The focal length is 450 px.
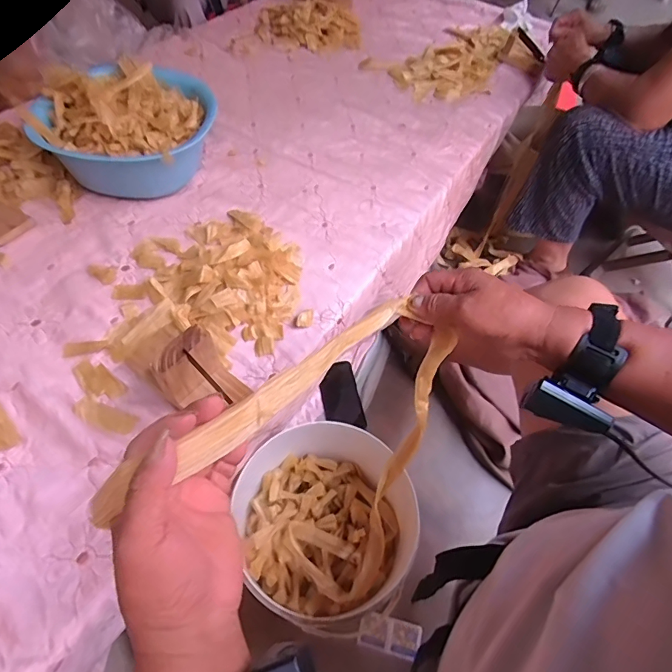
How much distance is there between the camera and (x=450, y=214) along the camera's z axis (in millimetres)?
886

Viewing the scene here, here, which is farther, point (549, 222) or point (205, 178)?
point (549, 222)

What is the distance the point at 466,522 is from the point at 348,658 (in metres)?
0.299

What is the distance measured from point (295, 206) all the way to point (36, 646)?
63.5 centimetres

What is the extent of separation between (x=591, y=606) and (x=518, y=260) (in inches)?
36.32

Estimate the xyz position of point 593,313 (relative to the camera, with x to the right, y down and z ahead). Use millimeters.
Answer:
(217, -19, 378)

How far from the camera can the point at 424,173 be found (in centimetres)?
82.0

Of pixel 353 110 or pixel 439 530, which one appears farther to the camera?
pixel 353 110

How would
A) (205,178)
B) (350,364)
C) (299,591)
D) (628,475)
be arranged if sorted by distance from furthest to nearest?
(350,364), (205,178), (299,591), (628,475)

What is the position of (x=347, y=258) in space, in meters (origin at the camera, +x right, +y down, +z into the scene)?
(0.017, -0.119, 0.693)

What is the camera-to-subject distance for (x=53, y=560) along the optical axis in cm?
43.2

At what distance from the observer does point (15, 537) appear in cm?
43.9

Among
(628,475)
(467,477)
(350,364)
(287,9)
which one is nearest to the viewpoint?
(628,475)

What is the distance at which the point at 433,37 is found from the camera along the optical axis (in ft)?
3.586

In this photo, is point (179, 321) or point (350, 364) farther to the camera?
point (350, 364)

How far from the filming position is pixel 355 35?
1.085 metres

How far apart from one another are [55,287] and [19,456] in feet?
0.790

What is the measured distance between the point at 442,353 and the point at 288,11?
1031 millimetres

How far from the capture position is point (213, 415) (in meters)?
0.306

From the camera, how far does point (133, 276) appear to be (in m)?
0.636

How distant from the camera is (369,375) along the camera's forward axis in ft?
3.192

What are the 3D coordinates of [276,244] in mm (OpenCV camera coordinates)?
(-89, -137, 677)

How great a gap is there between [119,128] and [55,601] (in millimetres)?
605
